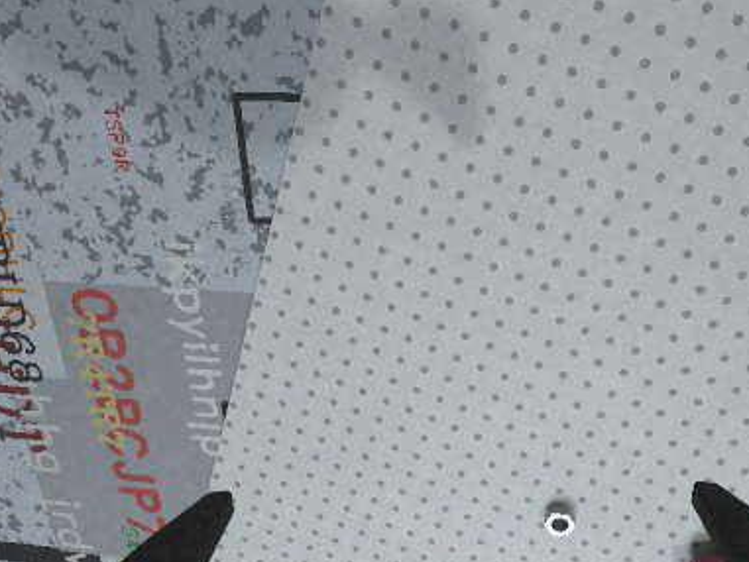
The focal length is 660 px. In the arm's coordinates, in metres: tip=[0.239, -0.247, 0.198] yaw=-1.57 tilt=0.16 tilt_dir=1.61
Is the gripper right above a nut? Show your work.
Nut: at (559, 513)
Spot straight below the gripper: (518, 257)
Offset right in the picture ≈ 0.017 m
Offset up in the picture ≈ -0.094 m
Picture right, in the arm's axes = (cos(yaw), sin(yaw)) = (cos(-1.57), sin(-1.57)) = (0.001, -1.000)
Picture up, in the arm's axes = (-sin(yaw), cos(yaw)) = (1.000, 0.001)
Move = offset right · picture right + offset up · picture up = 0.017 · (0.001, -1.000) + (-0.094) · (1.000, 0.001) = (-0.094, -0.017) m
Target = tip + move = (0.239, -0.247) + (-0.094, -0.017) = (0.145, -0.264) m
Length of the move = √((-0.094)² + (-0.017)²) = 0.096 m
Lined up (within 0.02 m)? 0.096 ≥ 0.02, so no
